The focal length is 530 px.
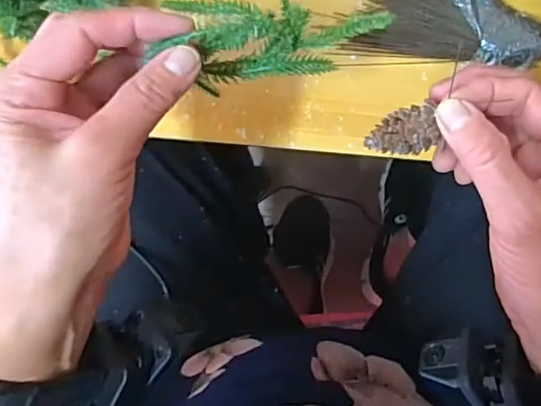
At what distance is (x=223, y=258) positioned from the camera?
48.0 cm

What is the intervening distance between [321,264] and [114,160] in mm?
618

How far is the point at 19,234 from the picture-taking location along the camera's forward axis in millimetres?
219

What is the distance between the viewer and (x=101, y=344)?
10.85 inches

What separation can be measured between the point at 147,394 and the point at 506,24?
36.3 cm

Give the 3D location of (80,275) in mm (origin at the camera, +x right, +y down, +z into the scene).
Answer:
(-71, 26, 228)

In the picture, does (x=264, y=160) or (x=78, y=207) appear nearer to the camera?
(x=78, y=207)

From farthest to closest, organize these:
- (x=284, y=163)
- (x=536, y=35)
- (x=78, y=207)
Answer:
1. (x=284, y=163)
2. (x=536, y=35)
3. (x=78, y=207)

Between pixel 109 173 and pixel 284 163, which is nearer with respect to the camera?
pixel 109 173

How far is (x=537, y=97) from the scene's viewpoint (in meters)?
0.212

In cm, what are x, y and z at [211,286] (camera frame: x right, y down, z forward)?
(-4.5, 6.6, 47.3)

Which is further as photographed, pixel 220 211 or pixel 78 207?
pixel 220 211

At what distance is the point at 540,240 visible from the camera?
0.199m

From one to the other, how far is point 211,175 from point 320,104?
0.156m

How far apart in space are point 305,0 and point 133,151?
196mm

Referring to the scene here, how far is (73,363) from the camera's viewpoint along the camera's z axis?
0.858 feet

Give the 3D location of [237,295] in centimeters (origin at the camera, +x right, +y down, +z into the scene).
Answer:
(-2.4, 7.5, 47.9)

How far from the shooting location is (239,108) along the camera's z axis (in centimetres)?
36.9

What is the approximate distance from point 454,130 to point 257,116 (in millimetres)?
178

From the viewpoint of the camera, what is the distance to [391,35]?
0.352 m

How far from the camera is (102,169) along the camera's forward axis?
0.721 ft

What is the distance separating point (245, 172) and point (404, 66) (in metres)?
0.539

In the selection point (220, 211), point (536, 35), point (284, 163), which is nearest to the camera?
point (536, 35)
